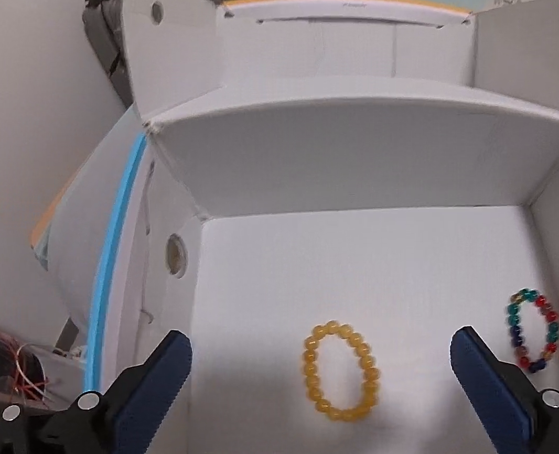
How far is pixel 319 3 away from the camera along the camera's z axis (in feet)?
1.084

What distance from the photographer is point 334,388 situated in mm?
209

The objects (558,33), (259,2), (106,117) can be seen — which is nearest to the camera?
(558,33)

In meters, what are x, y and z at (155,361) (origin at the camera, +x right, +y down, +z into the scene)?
(-0.039, 0.040, 0.088)

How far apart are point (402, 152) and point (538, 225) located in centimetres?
17.0

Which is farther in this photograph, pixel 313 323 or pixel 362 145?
pixel 313 323

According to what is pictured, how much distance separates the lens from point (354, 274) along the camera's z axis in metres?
0.251

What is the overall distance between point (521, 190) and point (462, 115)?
0.125 meters

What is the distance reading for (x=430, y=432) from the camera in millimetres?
180

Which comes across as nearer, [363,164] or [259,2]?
[363,164]

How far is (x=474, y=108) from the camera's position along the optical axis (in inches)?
6.88

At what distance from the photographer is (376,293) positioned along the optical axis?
9.45 inches

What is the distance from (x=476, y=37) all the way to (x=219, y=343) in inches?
18.73

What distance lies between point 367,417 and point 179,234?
19.9 cm

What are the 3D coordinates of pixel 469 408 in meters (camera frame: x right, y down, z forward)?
(0.138, 0.136, 0.181)

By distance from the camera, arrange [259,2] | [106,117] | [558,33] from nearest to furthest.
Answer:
[558,33], [259,2], [106,117]

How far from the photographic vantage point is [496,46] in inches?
11.06

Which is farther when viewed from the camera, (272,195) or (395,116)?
(272,195)

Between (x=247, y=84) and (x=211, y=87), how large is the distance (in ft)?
0.212

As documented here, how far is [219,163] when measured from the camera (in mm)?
233

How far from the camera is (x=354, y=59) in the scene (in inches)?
14.32

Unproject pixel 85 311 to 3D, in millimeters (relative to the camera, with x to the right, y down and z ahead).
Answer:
(-219, 88, 303)

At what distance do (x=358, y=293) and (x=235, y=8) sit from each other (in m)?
0.366
